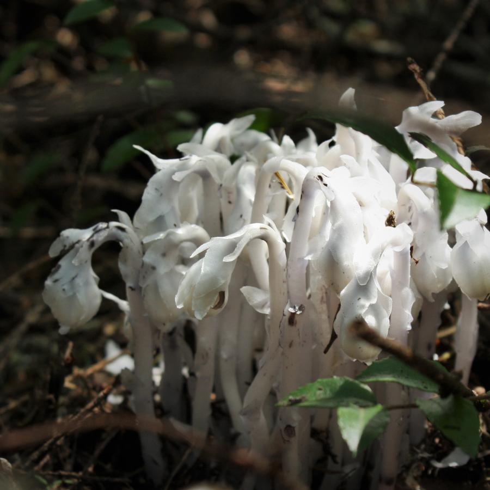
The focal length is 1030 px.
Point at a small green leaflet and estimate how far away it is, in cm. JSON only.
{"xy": [372, 132], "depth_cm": 31.8}
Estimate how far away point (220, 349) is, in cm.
37.8
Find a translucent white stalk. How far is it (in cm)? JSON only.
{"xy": [298, 336], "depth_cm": 34.2}
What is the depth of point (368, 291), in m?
0.312
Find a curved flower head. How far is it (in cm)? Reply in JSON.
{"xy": [426, 240], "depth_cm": 33.9}
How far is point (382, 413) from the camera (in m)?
0.290
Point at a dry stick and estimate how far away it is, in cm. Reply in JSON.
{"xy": [411, 359], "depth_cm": 28.0}
